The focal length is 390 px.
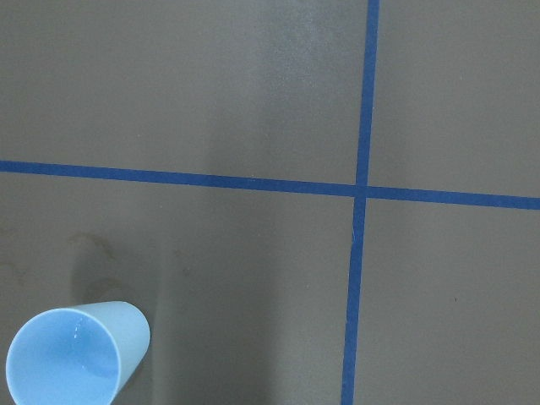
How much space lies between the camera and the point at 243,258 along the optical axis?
1.088 ft

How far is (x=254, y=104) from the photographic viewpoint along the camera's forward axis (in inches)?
13.29

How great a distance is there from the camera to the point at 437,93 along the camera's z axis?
33.1cm

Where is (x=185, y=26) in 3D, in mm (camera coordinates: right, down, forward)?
(-75, -156, 344)

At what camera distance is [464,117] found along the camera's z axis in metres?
0.329

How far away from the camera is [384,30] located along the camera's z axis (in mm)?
336

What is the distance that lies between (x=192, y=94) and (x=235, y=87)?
0.125 feet

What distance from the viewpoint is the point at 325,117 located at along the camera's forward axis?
0.334m

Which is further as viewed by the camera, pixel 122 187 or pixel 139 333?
pixel 122 187

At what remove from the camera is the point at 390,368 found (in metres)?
0.322

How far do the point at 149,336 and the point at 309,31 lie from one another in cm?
29.6

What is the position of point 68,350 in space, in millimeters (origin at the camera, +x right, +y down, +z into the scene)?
(-162, 119, 313)

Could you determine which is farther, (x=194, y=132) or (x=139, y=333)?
(x=194, y=132)

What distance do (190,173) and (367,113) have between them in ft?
0.525

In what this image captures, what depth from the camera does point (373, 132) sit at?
13.07 inches

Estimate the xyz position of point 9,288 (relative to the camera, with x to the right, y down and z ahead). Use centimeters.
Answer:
(-22.7, 7.5, 34.0)

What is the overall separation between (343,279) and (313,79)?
0.173 meters

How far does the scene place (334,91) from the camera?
0.335 meters

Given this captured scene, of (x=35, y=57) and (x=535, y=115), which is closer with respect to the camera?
(x=535, y=115)

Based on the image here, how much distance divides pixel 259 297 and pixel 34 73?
28.2 cm

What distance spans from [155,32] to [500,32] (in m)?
0.300
